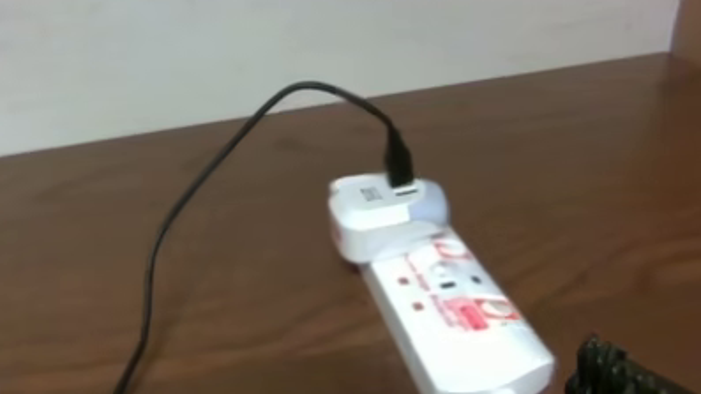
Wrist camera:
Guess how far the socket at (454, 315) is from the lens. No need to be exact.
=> 31 centimeters
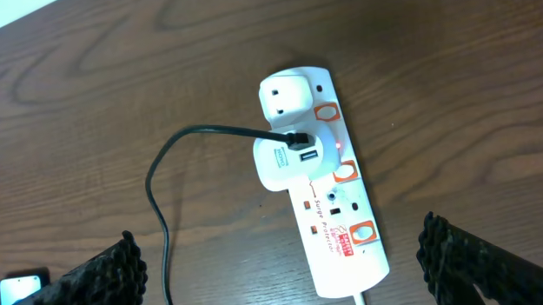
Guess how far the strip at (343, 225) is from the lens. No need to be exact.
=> 25 centimeters
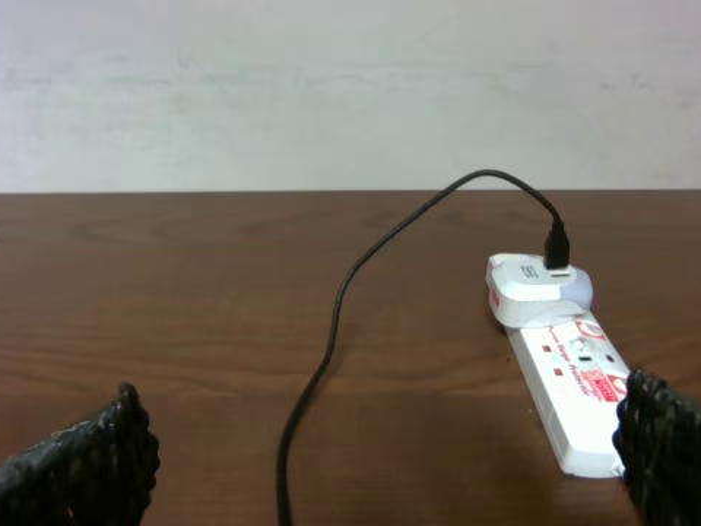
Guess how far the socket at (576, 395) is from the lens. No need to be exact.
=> 28 centimeters
